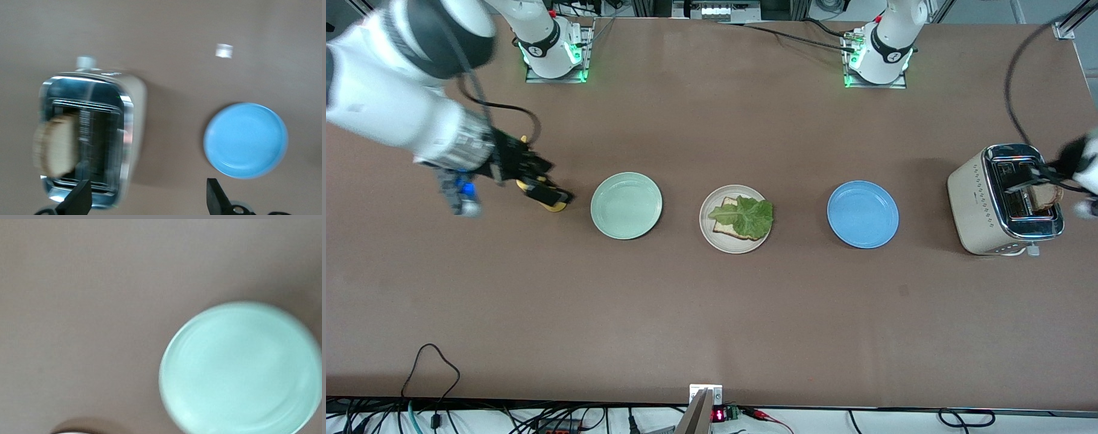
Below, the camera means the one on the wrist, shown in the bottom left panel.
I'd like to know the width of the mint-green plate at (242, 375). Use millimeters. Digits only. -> 205
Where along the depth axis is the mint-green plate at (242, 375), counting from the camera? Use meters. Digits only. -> 0.505
